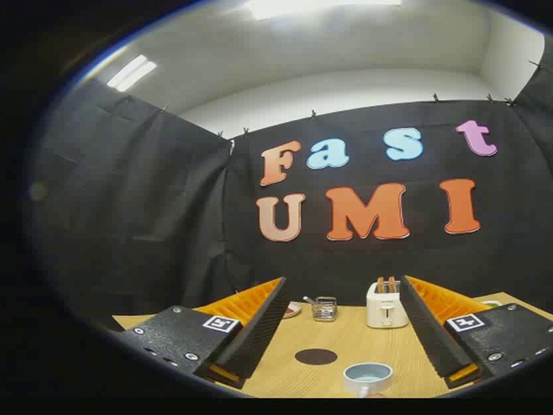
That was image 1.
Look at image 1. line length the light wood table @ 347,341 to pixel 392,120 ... 118.1 cm
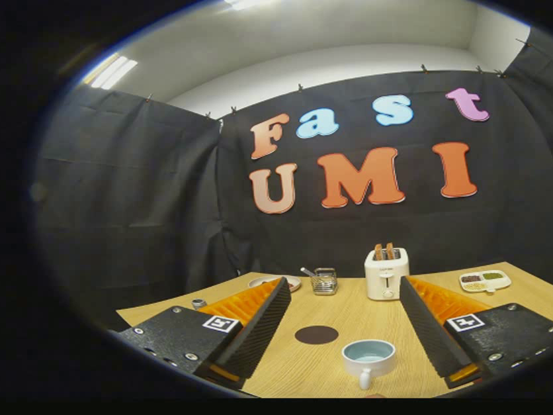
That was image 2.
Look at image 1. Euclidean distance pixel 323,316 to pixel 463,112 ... 130.8 cm
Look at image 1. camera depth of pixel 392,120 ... 94.4 cm
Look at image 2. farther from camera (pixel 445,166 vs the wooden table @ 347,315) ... Pixel 445,166
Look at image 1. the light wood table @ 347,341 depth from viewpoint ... 51.8 cm
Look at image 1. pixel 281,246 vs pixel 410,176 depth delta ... 37.6 cm
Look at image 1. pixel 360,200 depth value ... 97.6 cm
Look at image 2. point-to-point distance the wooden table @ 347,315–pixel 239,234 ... 101.7 cm
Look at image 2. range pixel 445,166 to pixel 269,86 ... 144.4 cm
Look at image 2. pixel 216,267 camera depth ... 141.8 cm
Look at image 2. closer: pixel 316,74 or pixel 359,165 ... Pixel 359,165
